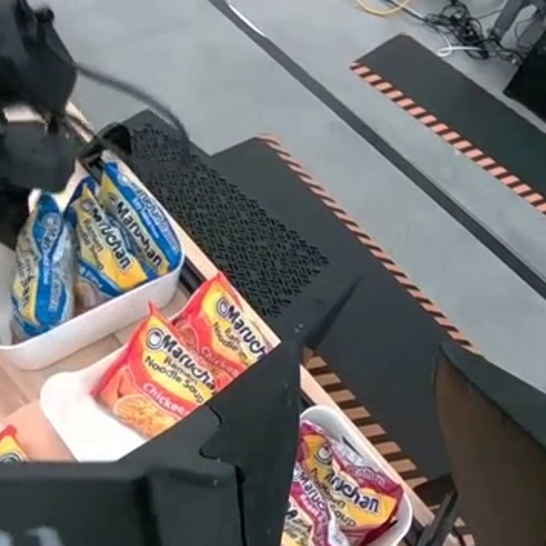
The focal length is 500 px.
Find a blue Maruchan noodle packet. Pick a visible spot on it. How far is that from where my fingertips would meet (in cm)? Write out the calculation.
Where the fingertips would meet: pixel (371, 365), depth ≈ 10.9 cm
Blue Maruchan noodle packet: pixel (128, 202), depth ≈ 50.8 cm
Ahead = object depth − fingertip depth = 50.8 − 10.9 = 39.9 cm
Right of the fingertips ≈ -21.1 cm
Down from the fingertips ≈ -9.9 cm
Straight-line distance = √(ahead² + right² + down²) = √(39.9² + (-21.1)² + (-9.9)²) = 46.2 cm
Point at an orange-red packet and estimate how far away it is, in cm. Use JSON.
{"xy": [156, 383], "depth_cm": 46.1}
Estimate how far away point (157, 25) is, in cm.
216.1
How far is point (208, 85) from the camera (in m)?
2.048
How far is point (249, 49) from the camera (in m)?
2.228
